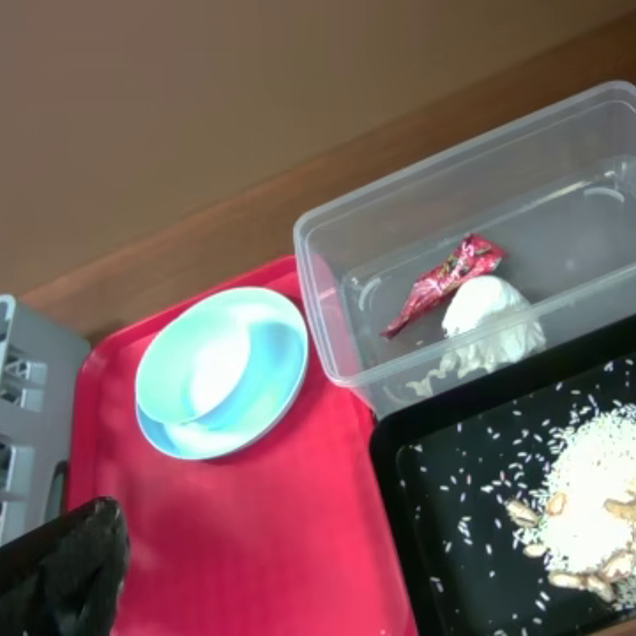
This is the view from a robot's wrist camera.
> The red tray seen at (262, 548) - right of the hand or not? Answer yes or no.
no
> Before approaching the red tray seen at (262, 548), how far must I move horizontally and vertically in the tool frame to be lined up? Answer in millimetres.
The alignment correction needed for the red tray seen at (262, 548) in the gripper frame is 113 millimetres left and 290 millimetres down.
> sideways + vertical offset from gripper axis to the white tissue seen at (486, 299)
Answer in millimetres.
The gripper should go 68 millimetres right and 113 millimetres down.
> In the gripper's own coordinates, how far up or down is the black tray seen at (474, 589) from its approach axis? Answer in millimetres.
For the arm to point straight at the black tray seen at (474, 589), its up/down shift in the gripper's frame is 267 millimetres down.
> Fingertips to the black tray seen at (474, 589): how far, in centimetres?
34.5 centimetres away.
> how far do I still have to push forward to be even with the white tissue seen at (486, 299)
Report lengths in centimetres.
Close to 36.5 centimetres.
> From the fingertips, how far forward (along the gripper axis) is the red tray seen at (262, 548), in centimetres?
26.8 centimetres forward.
